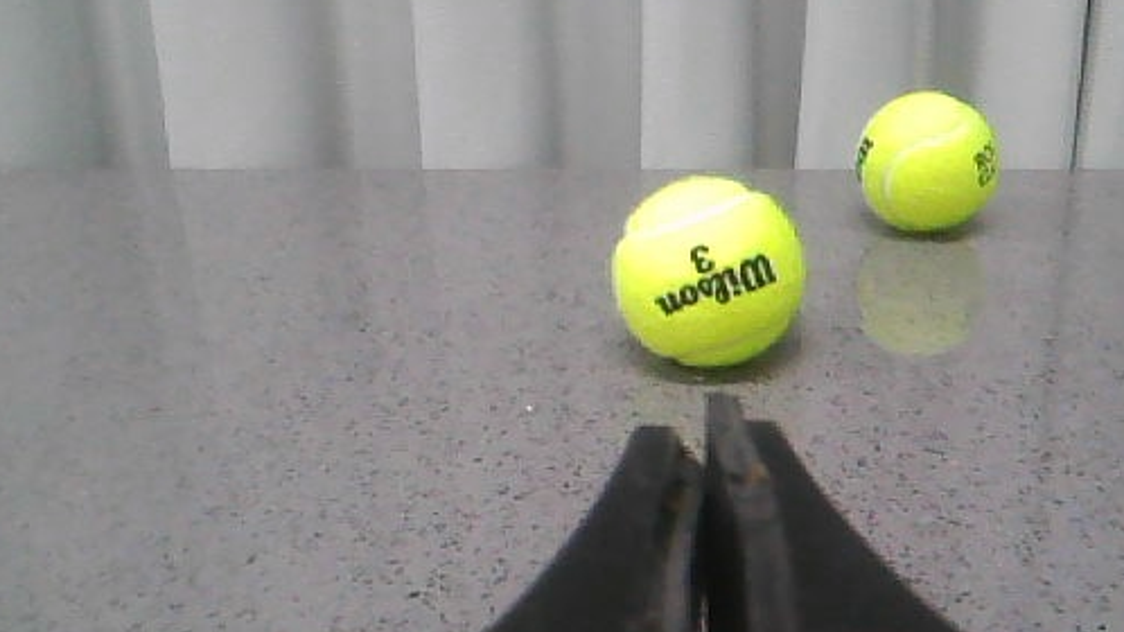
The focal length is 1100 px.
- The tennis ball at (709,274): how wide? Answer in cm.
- Approximately 7 cm.
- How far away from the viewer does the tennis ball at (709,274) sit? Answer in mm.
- Approximately 367 mm.
